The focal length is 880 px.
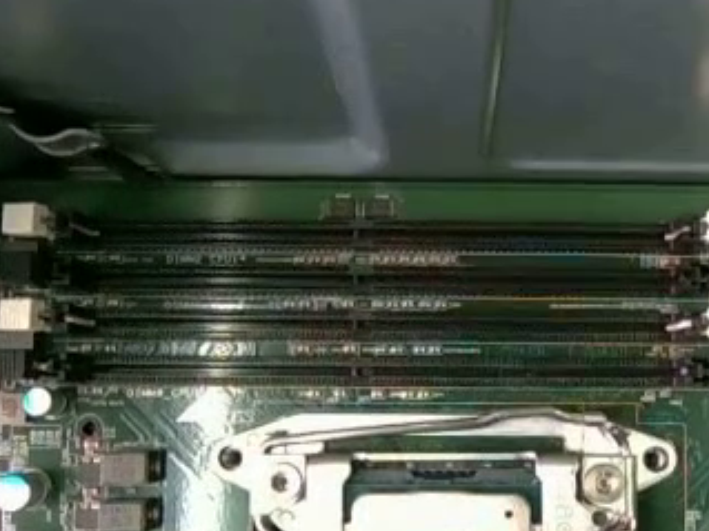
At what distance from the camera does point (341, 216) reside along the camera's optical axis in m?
0.203

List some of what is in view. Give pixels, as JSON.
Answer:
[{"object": "thin wire lever", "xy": [436, 429]}]

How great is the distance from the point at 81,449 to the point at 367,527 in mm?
67

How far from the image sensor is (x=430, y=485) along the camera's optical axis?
18.7 cm

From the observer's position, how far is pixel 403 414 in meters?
0.193

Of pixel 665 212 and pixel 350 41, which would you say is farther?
pixel 665 212

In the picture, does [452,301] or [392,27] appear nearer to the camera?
[392,27]

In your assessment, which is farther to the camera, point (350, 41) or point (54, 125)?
point (54, 125)

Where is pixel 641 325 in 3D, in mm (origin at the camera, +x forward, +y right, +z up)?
(189, 64, -13)

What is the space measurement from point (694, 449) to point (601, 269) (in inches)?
1.79

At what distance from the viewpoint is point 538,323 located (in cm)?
19.2

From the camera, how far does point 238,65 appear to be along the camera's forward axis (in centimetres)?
15.8

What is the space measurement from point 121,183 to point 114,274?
2.2 centimetres

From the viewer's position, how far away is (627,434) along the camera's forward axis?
18.6 centimetres

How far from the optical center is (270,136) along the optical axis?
19.5cm

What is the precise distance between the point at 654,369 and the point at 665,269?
23 millimetres

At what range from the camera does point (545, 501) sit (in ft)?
0.592

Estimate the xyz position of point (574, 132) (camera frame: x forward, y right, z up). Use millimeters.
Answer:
(174, 44, 27)
